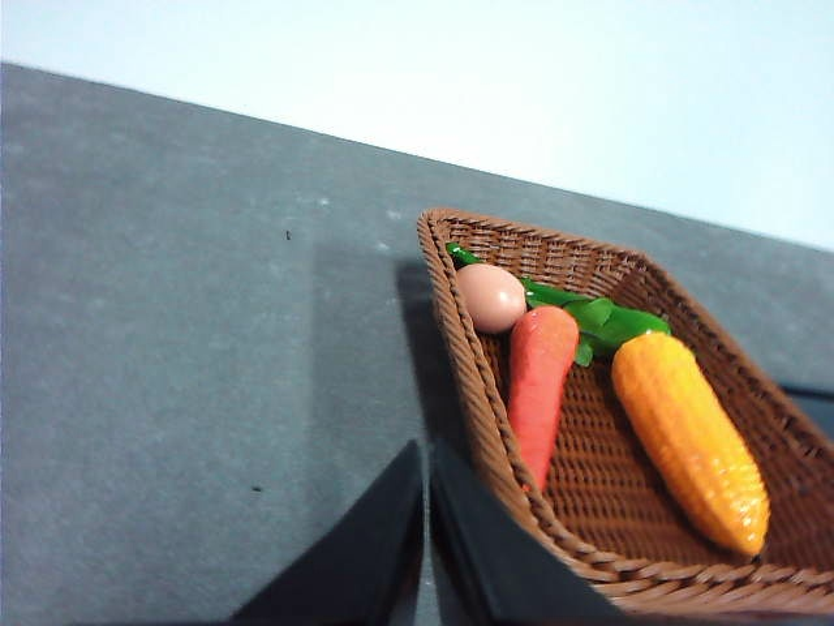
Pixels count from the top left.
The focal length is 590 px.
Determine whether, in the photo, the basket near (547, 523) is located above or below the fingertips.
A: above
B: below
B
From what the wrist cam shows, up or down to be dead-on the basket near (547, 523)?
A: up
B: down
B
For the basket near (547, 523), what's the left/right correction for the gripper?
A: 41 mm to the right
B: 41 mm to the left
A
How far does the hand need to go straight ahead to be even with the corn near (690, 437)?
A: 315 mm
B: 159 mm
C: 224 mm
B
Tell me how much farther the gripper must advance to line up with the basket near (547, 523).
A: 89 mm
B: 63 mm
B
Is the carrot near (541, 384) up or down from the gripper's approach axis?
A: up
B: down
B
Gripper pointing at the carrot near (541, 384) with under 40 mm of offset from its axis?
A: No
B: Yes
A
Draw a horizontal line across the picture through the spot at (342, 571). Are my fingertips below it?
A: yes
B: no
B
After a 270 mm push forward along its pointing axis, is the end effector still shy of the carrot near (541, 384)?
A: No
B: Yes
A
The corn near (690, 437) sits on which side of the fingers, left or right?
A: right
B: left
A
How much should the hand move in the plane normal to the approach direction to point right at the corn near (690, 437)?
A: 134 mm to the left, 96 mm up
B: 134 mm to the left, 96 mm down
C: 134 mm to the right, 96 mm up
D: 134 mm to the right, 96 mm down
D
